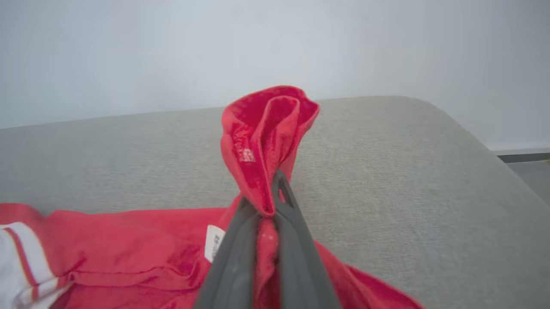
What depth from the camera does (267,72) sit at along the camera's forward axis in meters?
0.49

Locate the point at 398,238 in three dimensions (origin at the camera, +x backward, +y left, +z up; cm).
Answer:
(-17.8, -10.5, -5.8)

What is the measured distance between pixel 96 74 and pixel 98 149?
1.050ft

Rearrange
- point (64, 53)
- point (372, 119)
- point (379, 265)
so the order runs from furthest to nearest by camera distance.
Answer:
point (64, 53), point (372, 119), point (379, 265)

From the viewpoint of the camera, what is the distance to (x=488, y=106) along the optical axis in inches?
21.46

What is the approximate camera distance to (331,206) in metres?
0.20

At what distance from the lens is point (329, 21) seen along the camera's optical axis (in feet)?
1.41

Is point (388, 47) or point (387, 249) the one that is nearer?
point (387, 249)

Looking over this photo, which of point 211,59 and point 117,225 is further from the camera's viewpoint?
point 211,59

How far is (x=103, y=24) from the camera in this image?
418 millimetres

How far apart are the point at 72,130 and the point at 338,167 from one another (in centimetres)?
45.6

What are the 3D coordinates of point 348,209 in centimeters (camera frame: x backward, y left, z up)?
(-20.0, -6.9, -3.6)

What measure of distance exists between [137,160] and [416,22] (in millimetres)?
587

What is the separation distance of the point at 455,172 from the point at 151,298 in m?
0.32

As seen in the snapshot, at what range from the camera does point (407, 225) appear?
0.19 meters

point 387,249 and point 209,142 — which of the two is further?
point 209,142

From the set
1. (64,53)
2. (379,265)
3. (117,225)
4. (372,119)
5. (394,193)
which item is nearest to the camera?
(379,265)

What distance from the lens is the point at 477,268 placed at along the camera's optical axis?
15.7 centimetres

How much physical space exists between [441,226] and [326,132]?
6.63 inches

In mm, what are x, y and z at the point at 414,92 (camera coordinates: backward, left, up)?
(-525, -352, 201)

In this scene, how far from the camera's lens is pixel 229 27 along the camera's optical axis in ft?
1.42

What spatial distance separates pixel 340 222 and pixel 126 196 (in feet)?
0.74

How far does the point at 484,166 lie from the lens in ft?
0.79
